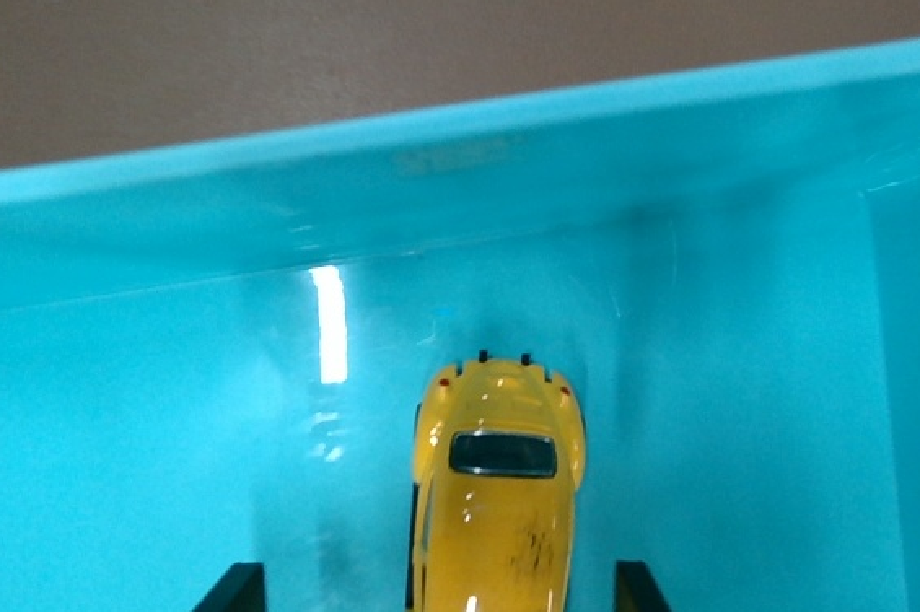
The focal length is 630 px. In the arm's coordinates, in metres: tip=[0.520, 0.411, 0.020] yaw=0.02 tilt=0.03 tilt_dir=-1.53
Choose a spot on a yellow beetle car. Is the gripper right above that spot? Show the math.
Yellow beetle car: at (492, 536)
Spot straight below the gripper: (440, 577)
Gap right in the image ≈ 0.012 m
Gap up in the image ≈ 0.024 m
Image right, in the arm's axes = (cos(yaw), sin(yaw)) = (cos(0.02), sin(0.02)) = (1.000, 0.020)
Image up, in the arm's axes = (-sin(yaw), cos(yaw)) = (-0.020, 1.000)
Move = gap right · image right + gap up · image up = 0.012 · (1.000, 0.020) + 0.024 · (-0.020, 1.000) = (0.012, 0.024) m
Goal = tip + move = (0.520, 0.411) + (0.012, 0.024) = (0.532, 0.435) m
Distance to move = √(0.012² + 0.024²) = 0.027 m
Lined up (within 0.02 m)? 0.027 ≥ 0.02, so no
